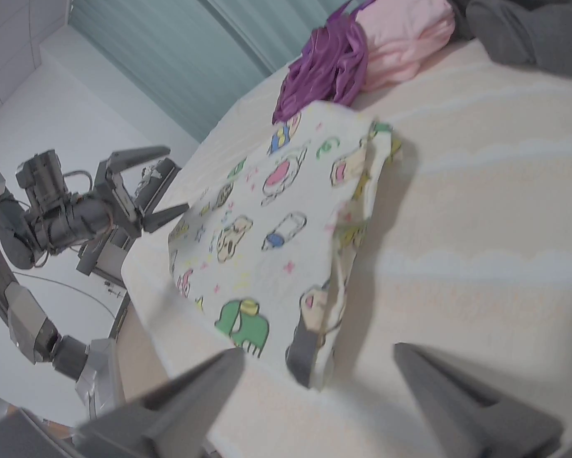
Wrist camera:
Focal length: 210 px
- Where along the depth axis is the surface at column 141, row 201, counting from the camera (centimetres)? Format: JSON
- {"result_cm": 224.0}
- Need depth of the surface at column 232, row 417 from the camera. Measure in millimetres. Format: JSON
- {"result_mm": 126}
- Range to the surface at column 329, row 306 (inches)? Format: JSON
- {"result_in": 4.2}
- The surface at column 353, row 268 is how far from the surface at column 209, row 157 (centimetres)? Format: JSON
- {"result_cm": 77.7}
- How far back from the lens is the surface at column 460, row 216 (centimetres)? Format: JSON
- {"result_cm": 9.9}
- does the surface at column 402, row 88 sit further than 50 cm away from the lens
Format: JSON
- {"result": false}
